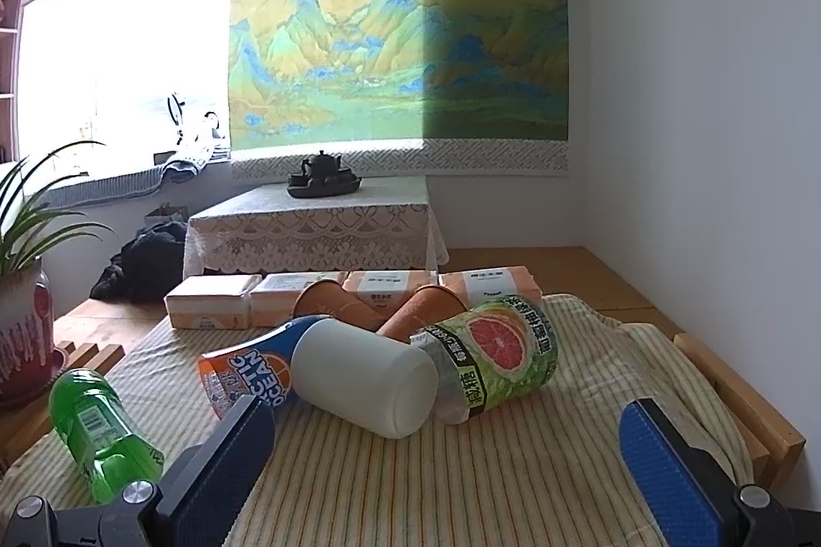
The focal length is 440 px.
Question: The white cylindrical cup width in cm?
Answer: about 6.9cm

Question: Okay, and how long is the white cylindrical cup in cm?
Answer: about 11.6cm

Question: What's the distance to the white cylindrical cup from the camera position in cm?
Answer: about 29.7cm

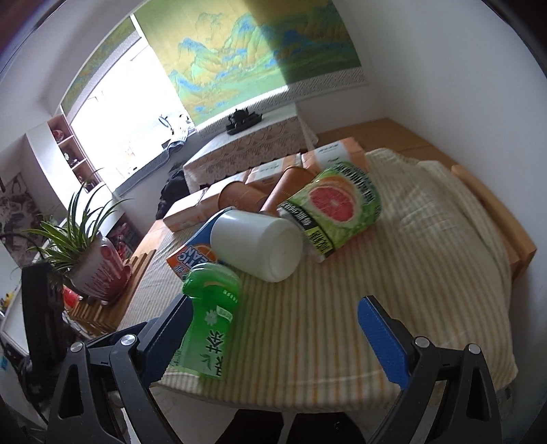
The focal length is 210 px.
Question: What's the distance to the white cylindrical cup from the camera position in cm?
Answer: about 21.0cm

